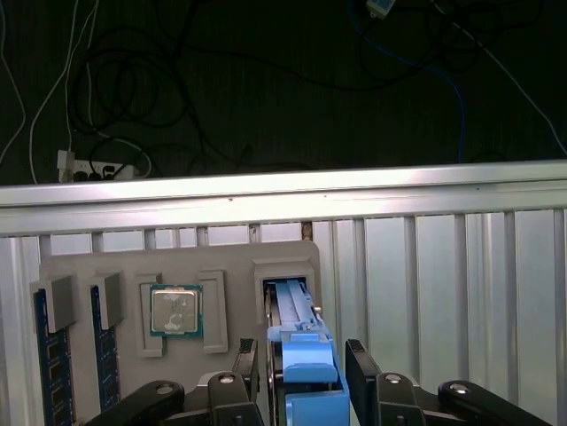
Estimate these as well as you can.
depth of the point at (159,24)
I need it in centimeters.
around 106.9 cm

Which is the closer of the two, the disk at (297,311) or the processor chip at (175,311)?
the disk

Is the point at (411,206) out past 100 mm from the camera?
yes

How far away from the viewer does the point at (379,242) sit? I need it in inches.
around 10.7 in

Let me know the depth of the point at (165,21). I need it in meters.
around 1.069 m

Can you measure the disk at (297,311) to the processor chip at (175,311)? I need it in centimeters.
around 12.3 cm

